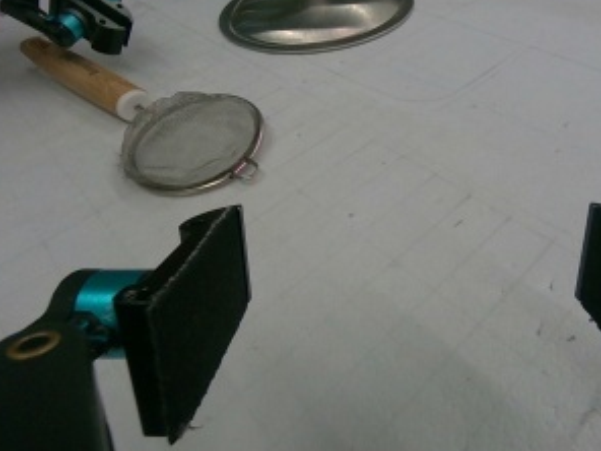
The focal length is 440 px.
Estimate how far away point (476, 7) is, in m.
0.32
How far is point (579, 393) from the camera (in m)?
0.13
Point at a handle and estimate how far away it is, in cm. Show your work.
Position in the image: (88, 78)
Opposite edges: (75, 91), (92, 61)
Size in the image = √((92 − 75)² + (91 − 61)²) = 34 px
Physical size ≈ 2.1 cm
Depth = focal length × physical size ÷ size in the image = 440 × 2.1 ÷ 34 = 27.2 cm
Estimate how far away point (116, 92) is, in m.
0.24
